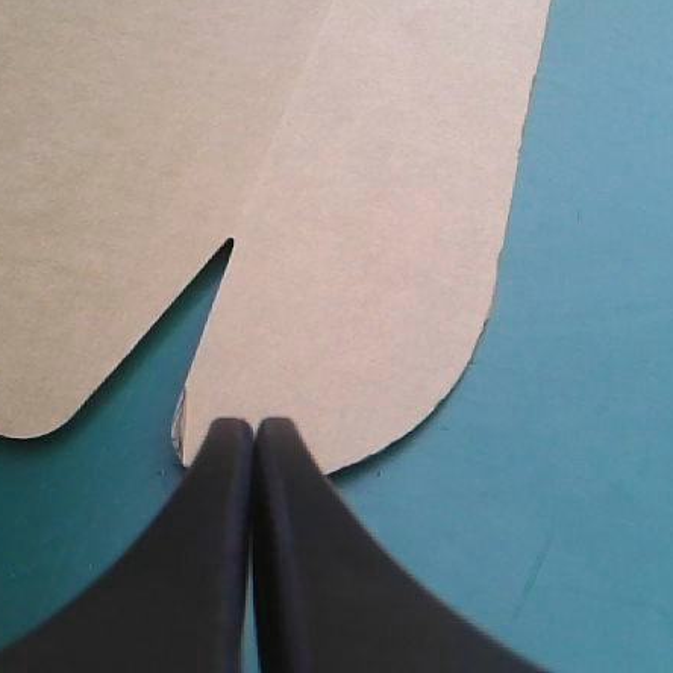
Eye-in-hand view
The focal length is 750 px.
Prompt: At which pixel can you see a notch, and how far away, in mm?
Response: (217, 270), 288 millimeters

